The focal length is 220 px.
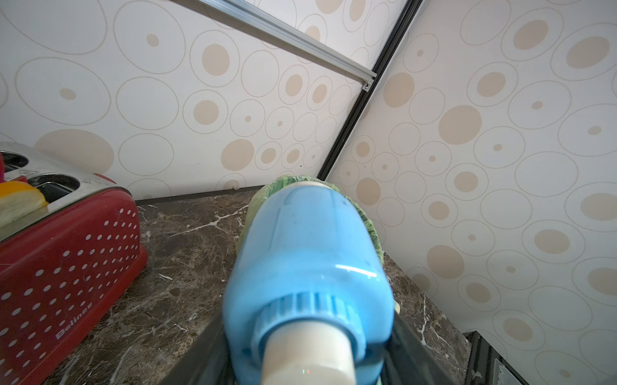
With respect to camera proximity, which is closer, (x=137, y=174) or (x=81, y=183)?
(x=81, y=183)

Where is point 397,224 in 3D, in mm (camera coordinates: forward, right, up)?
(797, 338, -111)

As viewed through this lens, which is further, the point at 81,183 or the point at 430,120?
the point at 430,120

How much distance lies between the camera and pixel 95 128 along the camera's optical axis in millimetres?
402

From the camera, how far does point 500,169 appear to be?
1.912ft

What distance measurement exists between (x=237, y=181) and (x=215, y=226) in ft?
0.657

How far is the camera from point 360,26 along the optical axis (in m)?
0.625

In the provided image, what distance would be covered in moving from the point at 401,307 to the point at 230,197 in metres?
0.572

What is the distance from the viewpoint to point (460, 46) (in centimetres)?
61.5

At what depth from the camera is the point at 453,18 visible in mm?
618

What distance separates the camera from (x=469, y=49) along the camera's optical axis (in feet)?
1.972

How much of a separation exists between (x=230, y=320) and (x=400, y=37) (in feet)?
2.917

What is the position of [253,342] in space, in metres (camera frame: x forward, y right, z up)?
(0.063, -0.015, -0.041)

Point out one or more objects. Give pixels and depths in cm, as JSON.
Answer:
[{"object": "red toaster", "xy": [66, 267], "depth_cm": 23.1}]

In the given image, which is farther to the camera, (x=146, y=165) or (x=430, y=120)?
(x=430, y=120)

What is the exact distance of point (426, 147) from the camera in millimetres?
703

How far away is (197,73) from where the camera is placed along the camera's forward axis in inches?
17.73

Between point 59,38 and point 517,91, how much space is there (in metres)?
0.924
